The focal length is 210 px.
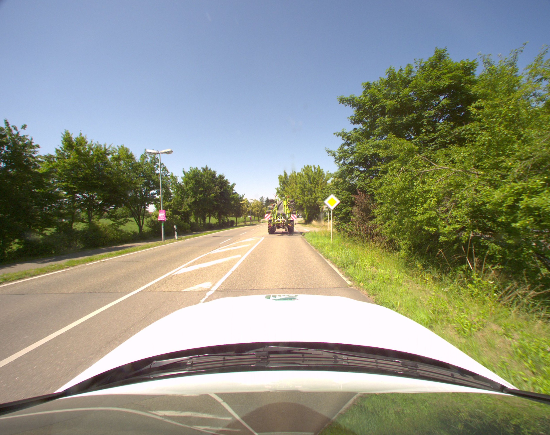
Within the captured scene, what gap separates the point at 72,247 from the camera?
13227 mm

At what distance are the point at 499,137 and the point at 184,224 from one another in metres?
28.1

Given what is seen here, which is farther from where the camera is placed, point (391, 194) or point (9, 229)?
point (9, 229)

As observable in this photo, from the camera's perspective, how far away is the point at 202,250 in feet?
32.5

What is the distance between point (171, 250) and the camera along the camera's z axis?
10.2 m

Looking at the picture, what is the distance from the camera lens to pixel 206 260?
7483mm

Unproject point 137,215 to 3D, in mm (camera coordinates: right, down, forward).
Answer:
(-15255, -126, 22274)

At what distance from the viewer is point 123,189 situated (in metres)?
16.9

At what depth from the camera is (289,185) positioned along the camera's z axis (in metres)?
47.4

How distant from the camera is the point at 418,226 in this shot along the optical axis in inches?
176

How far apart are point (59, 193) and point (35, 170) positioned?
7.45m

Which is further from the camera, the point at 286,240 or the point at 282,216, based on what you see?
the point at 282,216

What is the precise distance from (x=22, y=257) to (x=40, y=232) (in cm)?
382

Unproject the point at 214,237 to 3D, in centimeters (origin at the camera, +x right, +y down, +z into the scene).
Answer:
(-530, 169, 1695)

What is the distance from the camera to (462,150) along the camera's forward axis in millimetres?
4746

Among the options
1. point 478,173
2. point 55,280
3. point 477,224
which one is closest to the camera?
point 478,173

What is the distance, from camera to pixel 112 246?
15.5 m

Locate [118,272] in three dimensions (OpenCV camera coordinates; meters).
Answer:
(-4.74, 1.64, 6.07)

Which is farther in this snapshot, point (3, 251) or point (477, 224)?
point (3, 251)

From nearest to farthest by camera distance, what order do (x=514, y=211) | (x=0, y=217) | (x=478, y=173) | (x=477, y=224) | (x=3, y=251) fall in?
(x=514, y=211)
(x=478, y=173)
(x=477, y=224)
(x=3, y=251)
(x=0, y=217)

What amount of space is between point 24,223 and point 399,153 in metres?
17.6

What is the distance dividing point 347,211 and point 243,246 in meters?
6.11

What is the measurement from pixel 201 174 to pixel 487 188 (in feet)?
111
